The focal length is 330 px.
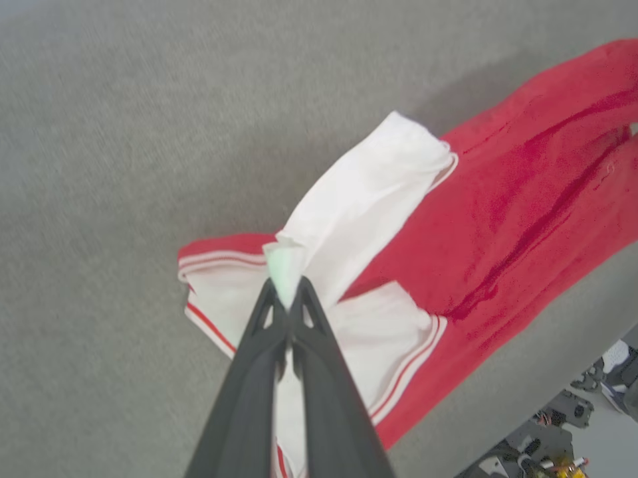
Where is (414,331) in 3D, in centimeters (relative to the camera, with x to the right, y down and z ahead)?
(7.1, 6.9, 25.2)

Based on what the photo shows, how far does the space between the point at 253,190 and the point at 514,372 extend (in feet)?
0.971

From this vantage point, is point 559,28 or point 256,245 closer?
point 256,245

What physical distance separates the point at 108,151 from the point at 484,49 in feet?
1.081

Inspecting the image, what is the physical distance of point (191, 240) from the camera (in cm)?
22.1

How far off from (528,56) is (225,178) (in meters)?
0.312

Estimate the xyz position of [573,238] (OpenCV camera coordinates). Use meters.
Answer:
(0.224, 0.000, 0.299)

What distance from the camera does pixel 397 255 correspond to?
261mm

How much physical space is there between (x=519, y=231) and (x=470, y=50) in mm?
167

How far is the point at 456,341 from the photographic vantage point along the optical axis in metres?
0.266

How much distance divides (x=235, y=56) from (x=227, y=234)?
5.30 inches

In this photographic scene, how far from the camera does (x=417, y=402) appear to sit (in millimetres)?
259

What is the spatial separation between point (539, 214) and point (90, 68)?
37.8 centimetres

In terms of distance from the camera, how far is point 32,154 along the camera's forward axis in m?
0.197

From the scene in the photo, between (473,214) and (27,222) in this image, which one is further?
(473,214)

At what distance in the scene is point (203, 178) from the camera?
0.737ft

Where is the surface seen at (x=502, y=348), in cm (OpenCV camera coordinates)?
(16.8, 10.1, 31.4)

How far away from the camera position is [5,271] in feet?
0.626

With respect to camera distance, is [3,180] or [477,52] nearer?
[3,180]

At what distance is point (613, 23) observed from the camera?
0.364 m

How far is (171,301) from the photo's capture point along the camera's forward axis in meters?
0.218
